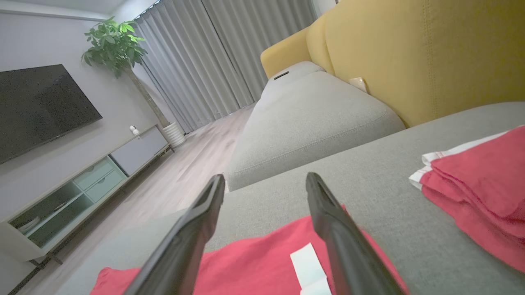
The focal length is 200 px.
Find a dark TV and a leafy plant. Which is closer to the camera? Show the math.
Dark TV: pixel (41, 107), depth ~ 190.5 cm
Leafy plant: pixel (115, 45), depth ~ 267.8 cm
Comparison: 190.5 < 267.8
Answer: dark TV
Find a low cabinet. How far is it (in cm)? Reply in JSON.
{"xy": [82, 180], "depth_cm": 185.4}
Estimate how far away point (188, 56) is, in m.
3.496
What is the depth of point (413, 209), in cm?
22.3
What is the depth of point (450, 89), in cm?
42.1
